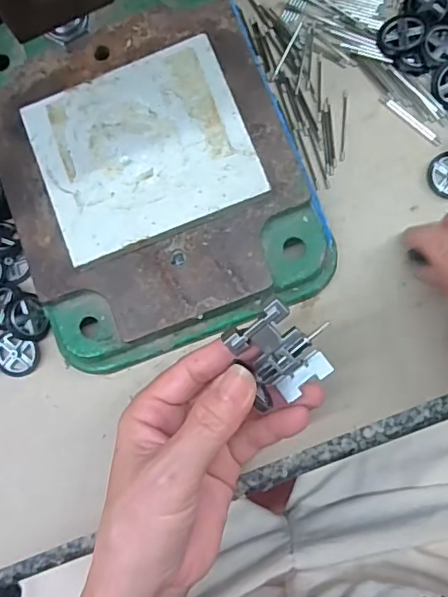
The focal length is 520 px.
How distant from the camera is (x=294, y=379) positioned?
0.808 feet

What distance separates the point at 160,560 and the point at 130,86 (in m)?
0.231

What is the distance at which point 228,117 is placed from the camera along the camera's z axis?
0.867 ft

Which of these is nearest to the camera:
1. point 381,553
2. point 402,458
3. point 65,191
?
point 65,191

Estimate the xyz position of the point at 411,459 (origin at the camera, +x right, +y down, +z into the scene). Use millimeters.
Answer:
(163, 140, 453)

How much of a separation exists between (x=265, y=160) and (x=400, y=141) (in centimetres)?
9.3

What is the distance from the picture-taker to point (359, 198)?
1.011 ft

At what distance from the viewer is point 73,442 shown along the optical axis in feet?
0.990

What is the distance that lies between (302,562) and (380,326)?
211mm

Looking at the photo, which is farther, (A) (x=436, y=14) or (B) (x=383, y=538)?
(B) (x=383, y=538)

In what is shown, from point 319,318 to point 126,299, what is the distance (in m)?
0.111

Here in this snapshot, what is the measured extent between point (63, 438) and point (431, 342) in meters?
0.219

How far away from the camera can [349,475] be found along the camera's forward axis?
0.473 meters

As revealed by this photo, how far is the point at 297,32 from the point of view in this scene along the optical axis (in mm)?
321

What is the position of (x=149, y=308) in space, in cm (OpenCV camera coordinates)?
(-3.8, 0.5, 26.5)

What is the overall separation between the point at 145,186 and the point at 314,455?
17.3cm

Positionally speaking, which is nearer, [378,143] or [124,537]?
[124,537]

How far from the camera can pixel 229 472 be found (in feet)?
0.866

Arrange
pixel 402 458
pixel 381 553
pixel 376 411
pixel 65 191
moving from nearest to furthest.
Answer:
pixel 65 191, pixel 376 411, pixel 381 553, pixel 402 458

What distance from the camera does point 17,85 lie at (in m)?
0.286

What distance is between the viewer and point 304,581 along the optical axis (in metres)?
0.396

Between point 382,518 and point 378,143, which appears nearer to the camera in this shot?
point 378,143

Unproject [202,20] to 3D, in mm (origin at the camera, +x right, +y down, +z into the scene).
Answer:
(-12, -155, 286)
